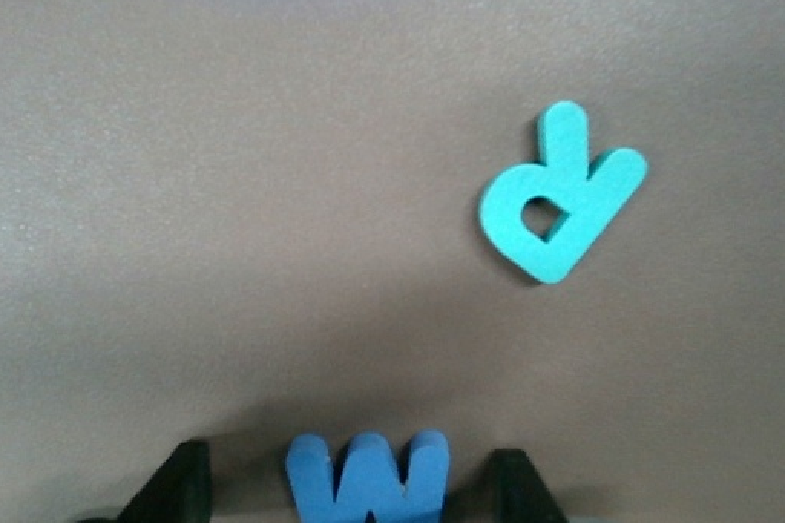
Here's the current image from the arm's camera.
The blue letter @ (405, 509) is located 2.8 cm from the end effector's fingertips.
